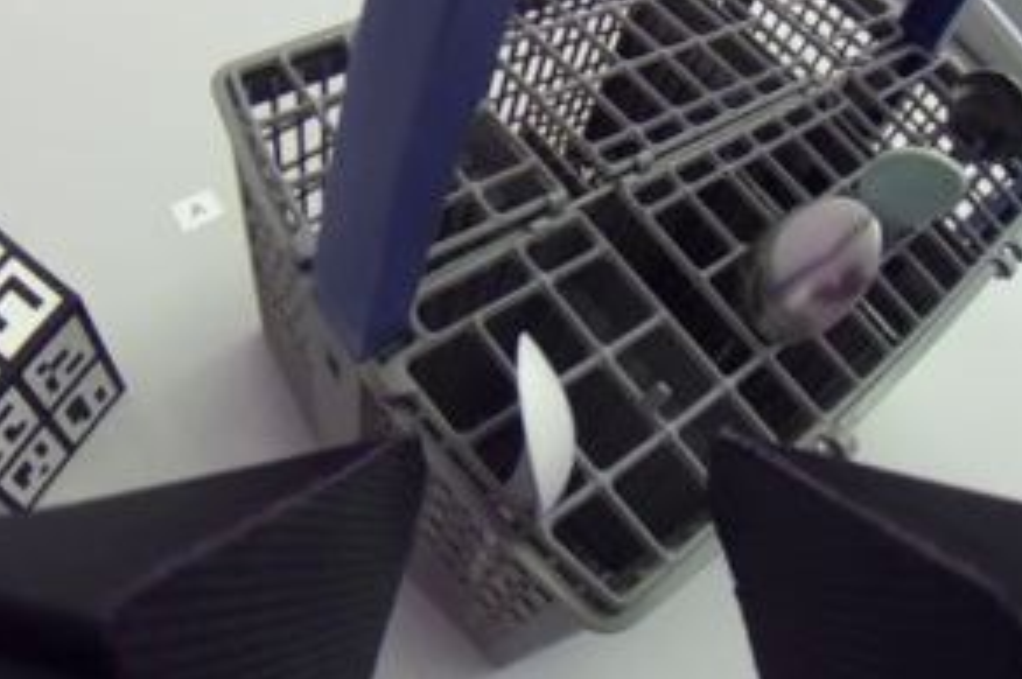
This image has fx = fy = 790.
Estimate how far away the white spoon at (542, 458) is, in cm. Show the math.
True size ~ 2.9 cm
Endpoints: (538, 530), (548, 359)
Apparent size = sqrt((548 - 538)**2 + (530 - 359)**2) = 171 px
Depth = focal length * true size / apparent size = 790 * 2.9 / 171 = 13.4 cm
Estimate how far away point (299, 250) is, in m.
0.152
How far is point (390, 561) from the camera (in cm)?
10.0
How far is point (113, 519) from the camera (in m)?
0.055
